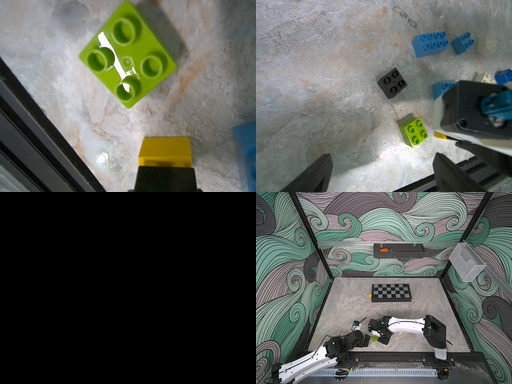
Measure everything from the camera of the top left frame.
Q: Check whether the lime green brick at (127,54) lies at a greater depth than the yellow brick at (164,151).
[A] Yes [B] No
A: [B]
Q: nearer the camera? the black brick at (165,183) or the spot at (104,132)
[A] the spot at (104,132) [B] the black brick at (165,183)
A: [B]
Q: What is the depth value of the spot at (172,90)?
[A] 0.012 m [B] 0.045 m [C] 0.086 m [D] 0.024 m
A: [C]
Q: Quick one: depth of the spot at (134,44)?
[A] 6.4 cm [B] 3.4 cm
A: [A]
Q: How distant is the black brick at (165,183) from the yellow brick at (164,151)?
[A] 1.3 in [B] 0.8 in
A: [B]
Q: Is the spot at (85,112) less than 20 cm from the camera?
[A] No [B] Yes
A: [B]
